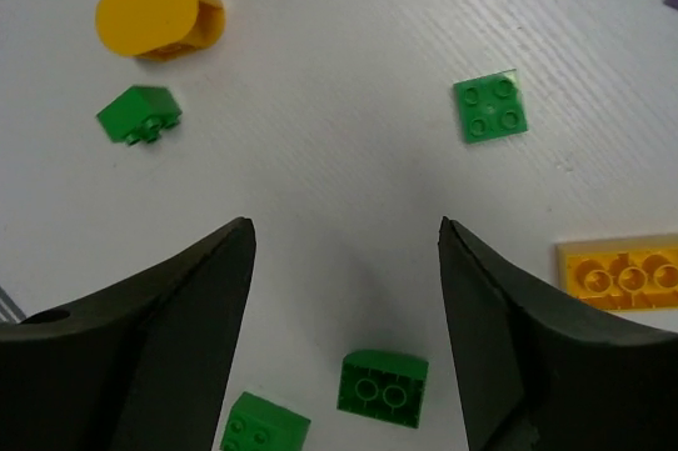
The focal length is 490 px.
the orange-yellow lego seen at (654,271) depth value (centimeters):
23.8
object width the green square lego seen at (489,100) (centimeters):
3.0
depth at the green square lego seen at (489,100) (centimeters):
24.4
